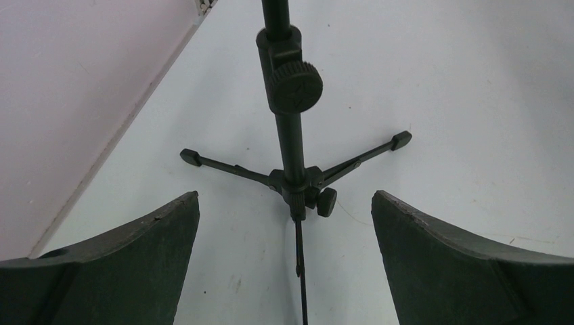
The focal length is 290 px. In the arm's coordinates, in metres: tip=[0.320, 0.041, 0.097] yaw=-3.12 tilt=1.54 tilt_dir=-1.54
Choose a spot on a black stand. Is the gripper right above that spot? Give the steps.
Black stand: at (294, 82)
Where the gripper would land: (296, 252)
Error right in the picture ≈ 0.009 m
Error up in the picture ≈ 0.015 m
Picture right, in the arm's axes = (cos(yaw), sin(yaw)) = (cos(-3.12), sin(-3.12)) = (-1.000, -0.022)
Picture up, in the arm's axes = (-sin(yaw), cos(yaw)) = (0.022, -1.000)
Move = error right × picture right + error up × picture up = 0.009 × (-1.000, -0.022) + 0.015 × (0.022, -1.000) = (-0.009, -0.015) m
Target = tip + move = (0.320, 0.041) + (-0.009, -0.015) = (0.311, 0.026) m
Length of the move = √((-0.009)² + (-0.015)²) = 0.017 m
Lined up (within 0.02 m)? 0.017 < 0.02, so yes
